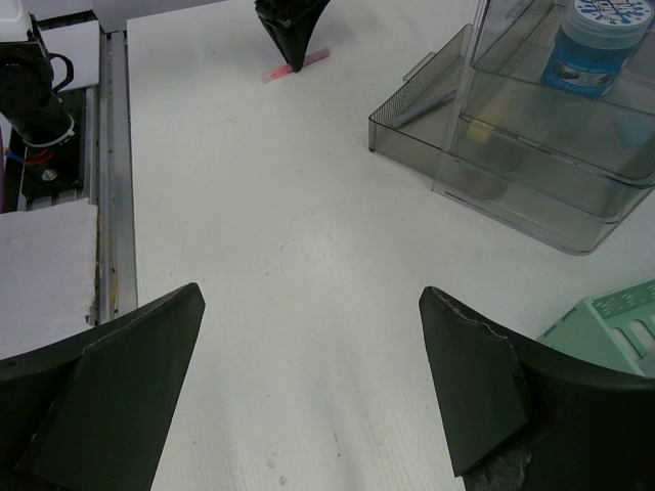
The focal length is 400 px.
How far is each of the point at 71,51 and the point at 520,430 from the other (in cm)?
82.3

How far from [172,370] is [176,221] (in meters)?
0.366

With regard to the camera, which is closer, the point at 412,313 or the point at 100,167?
the point at 412,313

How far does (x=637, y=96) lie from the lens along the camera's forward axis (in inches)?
13.90

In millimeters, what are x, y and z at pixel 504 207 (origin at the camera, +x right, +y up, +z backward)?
(186, 47, -422)

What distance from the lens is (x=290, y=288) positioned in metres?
0.406

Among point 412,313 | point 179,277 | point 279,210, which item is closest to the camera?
point 412,313

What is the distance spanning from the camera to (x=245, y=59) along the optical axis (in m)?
0.621

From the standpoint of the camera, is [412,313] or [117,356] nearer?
[117,356]

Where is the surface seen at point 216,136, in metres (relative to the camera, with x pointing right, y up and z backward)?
(-0.148, 0.153, -0.530)

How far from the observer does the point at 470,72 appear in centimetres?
33.8

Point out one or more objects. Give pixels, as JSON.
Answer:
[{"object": "clear box", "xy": [553, 123]}]

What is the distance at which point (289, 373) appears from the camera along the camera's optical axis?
0.360 m

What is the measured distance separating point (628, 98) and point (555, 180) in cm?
9.7

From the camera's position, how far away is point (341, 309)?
392mm

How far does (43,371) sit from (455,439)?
3.97 inches

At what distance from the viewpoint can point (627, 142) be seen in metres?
0.303

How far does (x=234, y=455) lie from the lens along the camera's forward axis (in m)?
0.326
